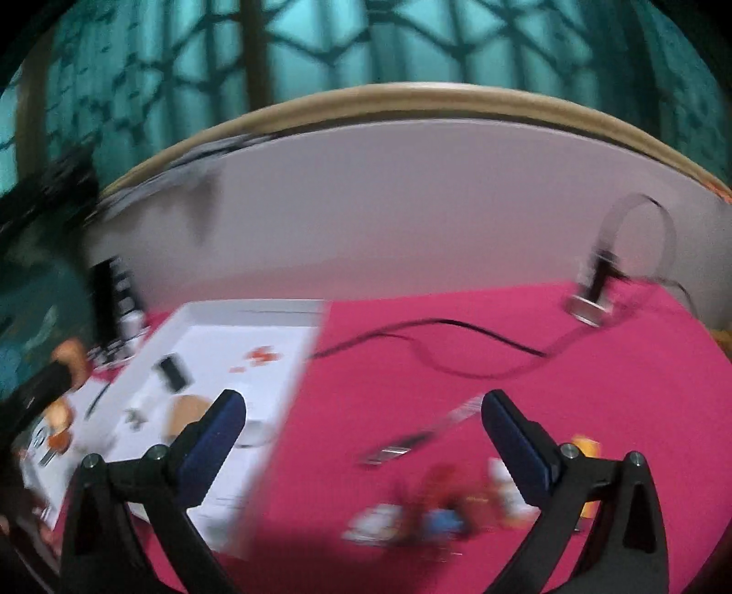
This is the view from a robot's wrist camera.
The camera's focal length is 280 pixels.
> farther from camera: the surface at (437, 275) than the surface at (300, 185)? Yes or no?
yes
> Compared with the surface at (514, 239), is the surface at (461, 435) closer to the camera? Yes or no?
yes
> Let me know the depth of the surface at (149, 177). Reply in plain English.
About 33.2 cm from the camera.
